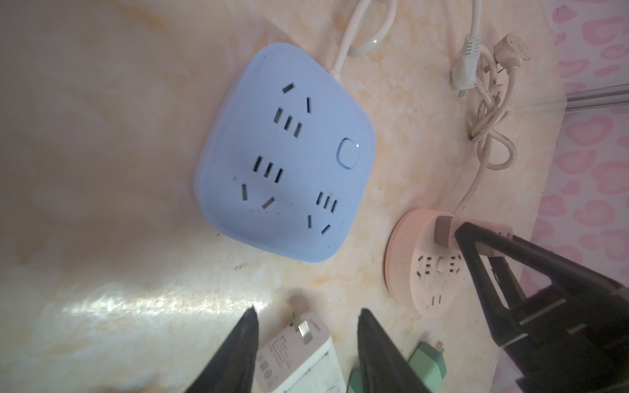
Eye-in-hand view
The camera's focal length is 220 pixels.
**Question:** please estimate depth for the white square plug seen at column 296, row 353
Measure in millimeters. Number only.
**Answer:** 145

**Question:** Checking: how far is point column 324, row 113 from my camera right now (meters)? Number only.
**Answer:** 0.123

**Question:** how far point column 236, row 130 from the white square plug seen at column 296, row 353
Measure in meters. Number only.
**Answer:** 0.135

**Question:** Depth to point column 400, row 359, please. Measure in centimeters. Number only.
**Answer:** 6.6

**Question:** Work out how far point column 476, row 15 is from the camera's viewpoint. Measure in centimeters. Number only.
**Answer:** 18.3

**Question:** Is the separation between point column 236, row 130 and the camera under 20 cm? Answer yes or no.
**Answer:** yes

